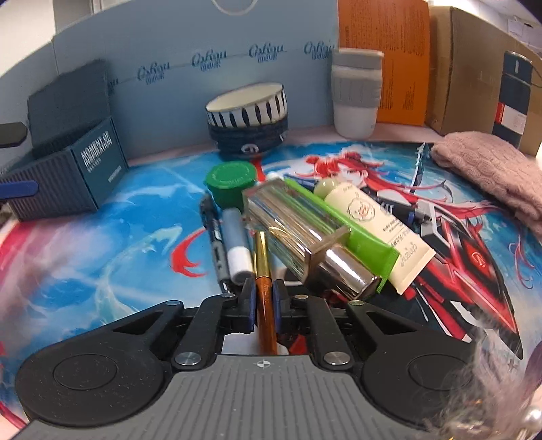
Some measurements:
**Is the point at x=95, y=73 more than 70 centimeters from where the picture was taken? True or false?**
False

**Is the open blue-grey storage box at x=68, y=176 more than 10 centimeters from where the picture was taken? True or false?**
True

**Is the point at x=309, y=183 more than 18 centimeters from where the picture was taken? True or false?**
True

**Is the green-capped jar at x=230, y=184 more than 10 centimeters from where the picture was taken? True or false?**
True

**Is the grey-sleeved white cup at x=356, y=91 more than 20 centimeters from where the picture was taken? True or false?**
True

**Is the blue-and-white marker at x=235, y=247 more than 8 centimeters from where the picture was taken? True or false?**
True

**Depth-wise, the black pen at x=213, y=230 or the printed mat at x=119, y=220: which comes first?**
The black pen

